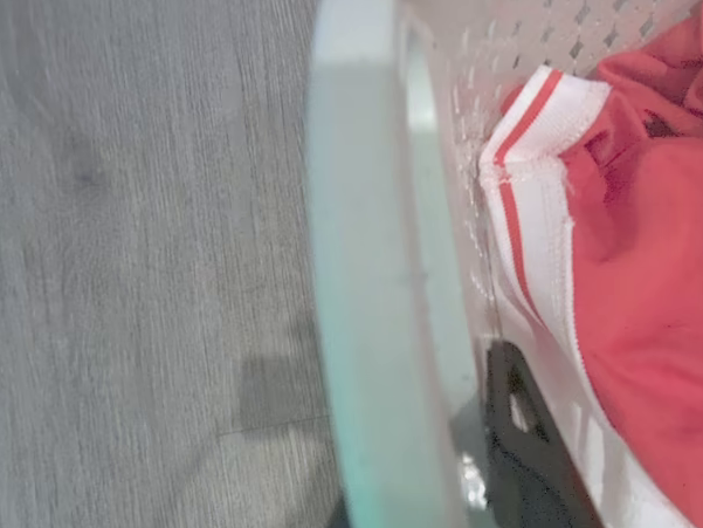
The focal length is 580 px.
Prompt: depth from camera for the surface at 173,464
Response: ~0.351 meters

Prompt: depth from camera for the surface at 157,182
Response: ~0.376 meters

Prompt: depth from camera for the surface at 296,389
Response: ~0.345 meters

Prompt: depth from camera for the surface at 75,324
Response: ~0.372 meters

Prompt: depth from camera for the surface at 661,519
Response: ~0.137 meters

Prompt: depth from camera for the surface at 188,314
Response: ~0.362 meters

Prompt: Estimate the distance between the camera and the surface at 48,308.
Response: ~0.376 meters

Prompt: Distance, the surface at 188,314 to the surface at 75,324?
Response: ~0.066 meters

